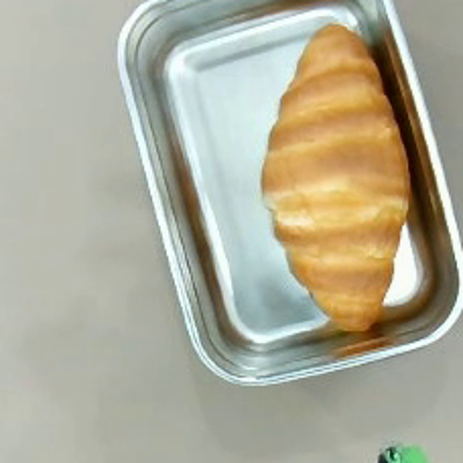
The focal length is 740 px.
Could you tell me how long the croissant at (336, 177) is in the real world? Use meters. Probably 0.129 m.
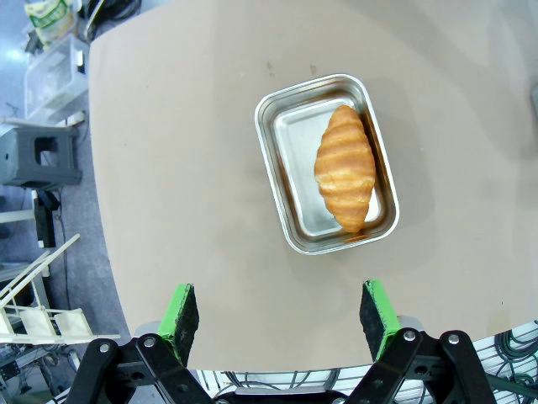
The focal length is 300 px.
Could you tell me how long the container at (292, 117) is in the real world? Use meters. Probably 0.190 m.
